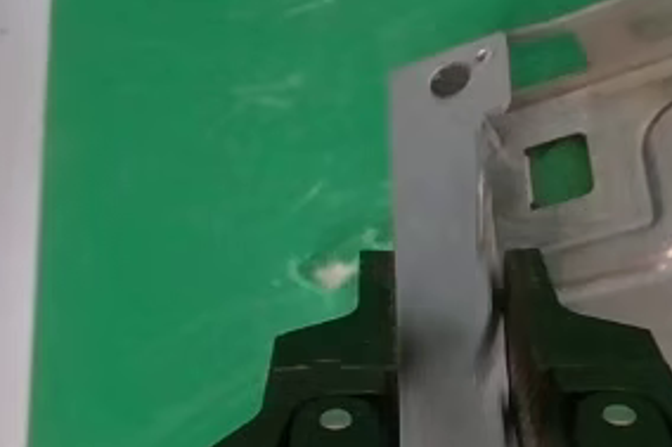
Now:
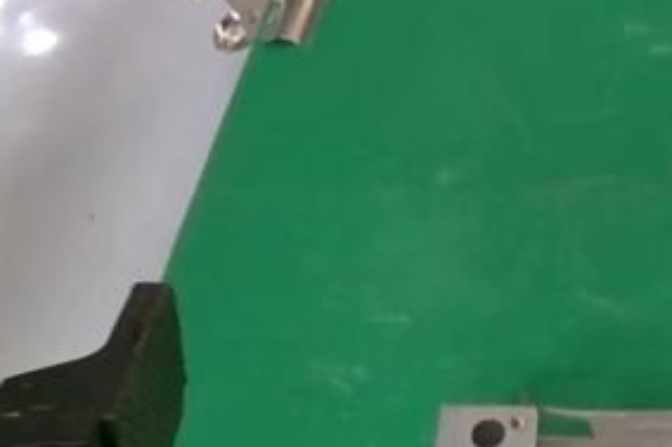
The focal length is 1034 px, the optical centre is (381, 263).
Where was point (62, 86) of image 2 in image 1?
out of view
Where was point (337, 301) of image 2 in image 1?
[245, 6]
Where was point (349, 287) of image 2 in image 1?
out of view
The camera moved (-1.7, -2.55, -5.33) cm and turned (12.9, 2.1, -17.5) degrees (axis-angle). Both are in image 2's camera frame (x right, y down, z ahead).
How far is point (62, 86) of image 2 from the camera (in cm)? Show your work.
Match in image 1: out of view, so can't triangulate
Estimated depth ≈ 60.2 cm
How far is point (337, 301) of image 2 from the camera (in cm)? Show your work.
Match in image 1: (245, 6)
Lens distortion: small
With the camera's turn undone = (245, 6) rotated by (-12.9, -2.1, 17.5) degrees = (258, 206)
Parallax in y = 206 − 301 = -95 px
Pixels from centre = 206 − 263 = -57 px
Depth = (focal length × move down − pixels from centre × move ahead) ÷ parallax = (1034 × (-2.55) − (-57) × (-5.33)) ÷ (-95) = (-2636.7 − 303.81) ÷ (-95) = -2940.51 ÷ (-95) = 31.0 cm
